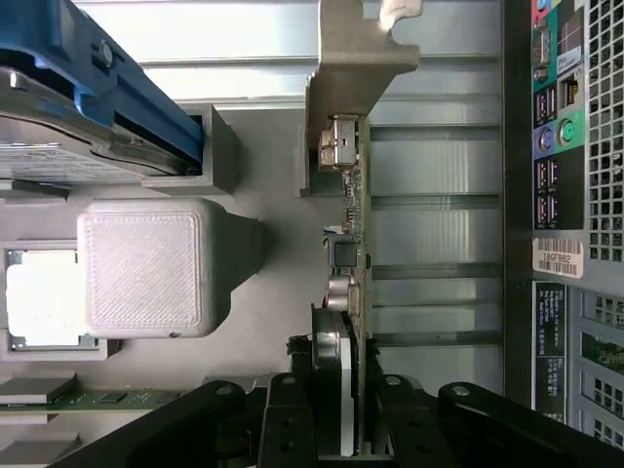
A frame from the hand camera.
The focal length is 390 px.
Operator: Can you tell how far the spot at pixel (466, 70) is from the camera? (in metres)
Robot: ~0.218 metres.
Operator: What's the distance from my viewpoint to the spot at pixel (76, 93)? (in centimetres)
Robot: ~8.5 centimetres.
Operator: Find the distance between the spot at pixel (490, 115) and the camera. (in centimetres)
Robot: ~21.8 centimetres.
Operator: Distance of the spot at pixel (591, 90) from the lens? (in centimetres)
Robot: ~16.2 centimetres.
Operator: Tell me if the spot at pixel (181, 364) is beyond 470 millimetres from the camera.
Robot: No.
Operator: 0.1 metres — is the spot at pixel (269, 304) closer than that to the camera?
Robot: No.
